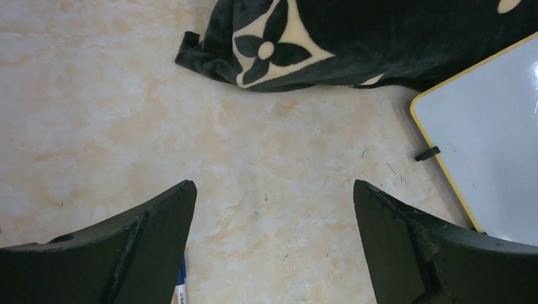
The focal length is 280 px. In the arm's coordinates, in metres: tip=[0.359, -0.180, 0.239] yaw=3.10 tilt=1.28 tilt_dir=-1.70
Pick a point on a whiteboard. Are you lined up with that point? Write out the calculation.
Whiteboard: at (475, 114)
Where the gripper would land if lowered vertically: (223, 232)
Gap right in the picture ~ 0.371 m
Gap up in the picture ~ 0.185 m
Picture right, in the arm's axes = (cos(yaw), sin(yaw)) = (cos(3.10), sin(3.10)) = (-0.999, 0.042)
Picture up, in the arm's axes = (-sin(yaw), cos(yaw)) = (-0.042, -0.999)
Move = gap right * picture right + gap up * picture up = 0.371 * (-0.999, 0.042) + 0.185 * (-0.042, -0.999) = (-0.378, -0.169) m
New position = tip + move = (0.359, -0.180) + (-0.378, -0.169) = (-0.019, -0.349) m
Length of the move = sqrt((-0.378)**2 + (-0.169)**2) = 0.414 m
Lined up (within 0.02 m)? 0.414 >= 0.02, so no
